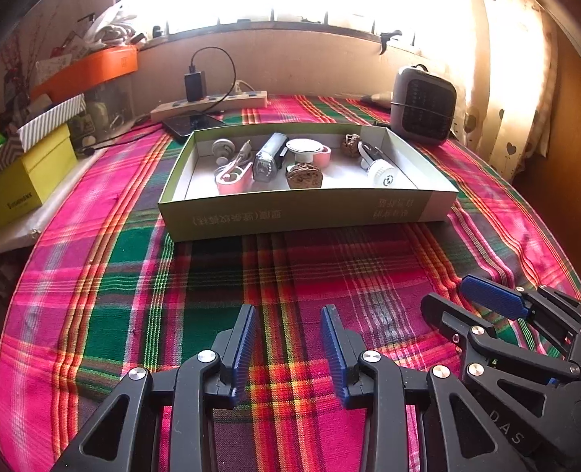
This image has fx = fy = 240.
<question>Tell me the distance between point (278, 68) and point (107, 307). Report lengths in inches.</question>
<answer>24.8</answer>
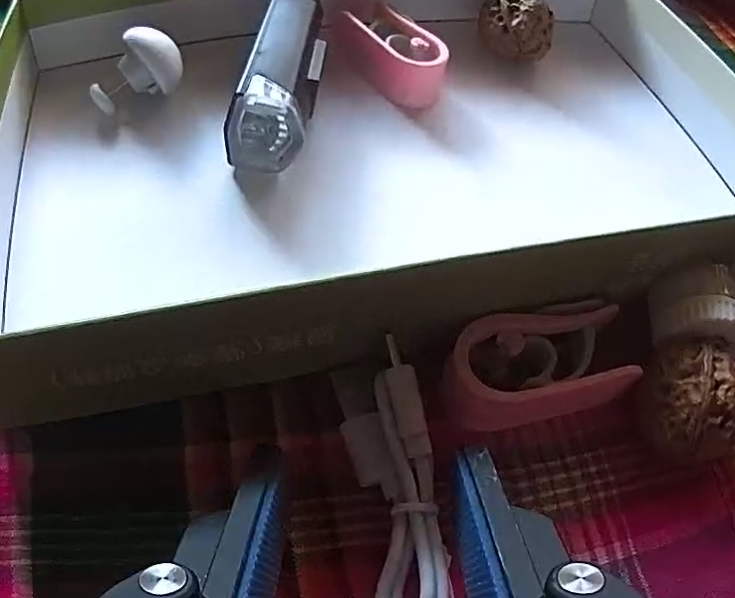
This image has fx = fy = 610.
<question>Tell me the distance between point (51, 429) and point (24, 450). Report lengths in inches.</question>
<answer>0.3</answer>
